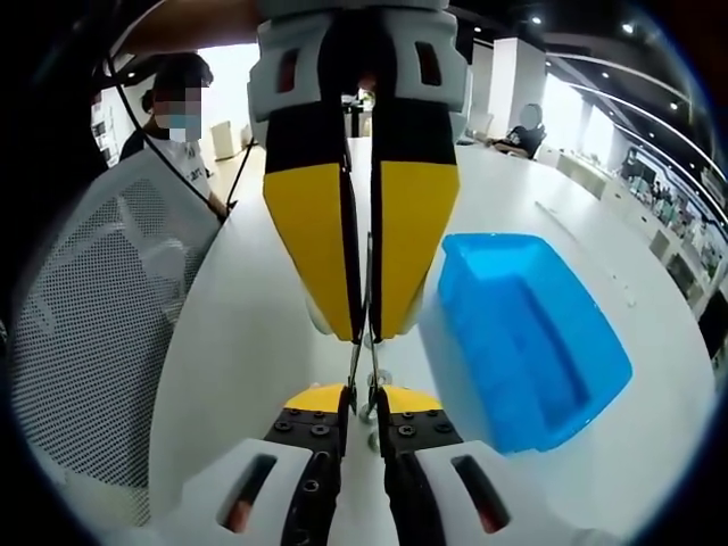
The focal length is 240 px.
How far is the spot at 546,224 from where the picture was taken? Use inches. Digits only.
Answer: 13.0
How far is the container near 535,340 from where the picture was taken? Use inches. Digits only.
Answer: 6.6
How far is the spot at 542,229 from where the picture was taken? Use inches. Digits only.
Answer: 12.4
